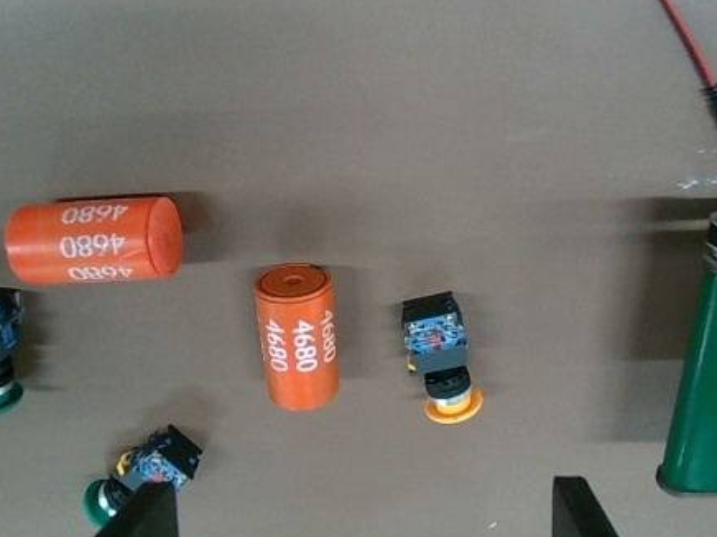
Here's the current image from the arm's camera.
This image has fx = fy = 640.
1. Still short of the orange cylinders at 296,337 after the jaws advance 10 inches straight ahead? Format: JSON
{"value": false}
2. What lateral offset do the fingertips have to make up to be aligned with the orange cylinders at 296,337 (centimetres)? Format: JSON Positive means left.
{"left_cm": 5.5}
